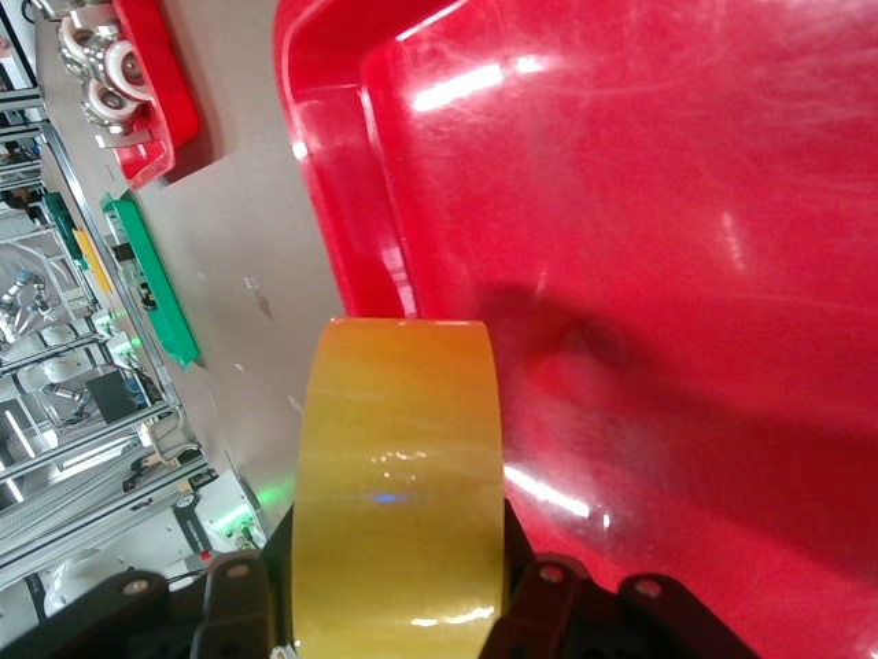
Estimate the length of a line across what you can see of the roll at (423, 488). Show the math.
Physical span ≈ 4.9 cm
Opposite edges: (295, 488), (502, 488)
Span in the image = 502 - 295 = 207 px
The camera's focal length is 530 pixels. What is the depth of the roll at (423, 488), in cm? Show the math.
Depth = focal length × physical span / span in the image = 530 × 4.9 / 207 = 12.5 cm
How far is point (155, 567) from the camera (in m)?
1.060
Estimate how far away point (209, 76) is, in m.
0.373
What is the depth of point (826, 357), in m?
0.123
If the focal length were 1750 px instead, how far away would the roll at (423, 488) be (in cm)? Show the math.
Depth = focal length × physical span / span in the image = 1750 × 4.9 / 207 = 41.4 cm
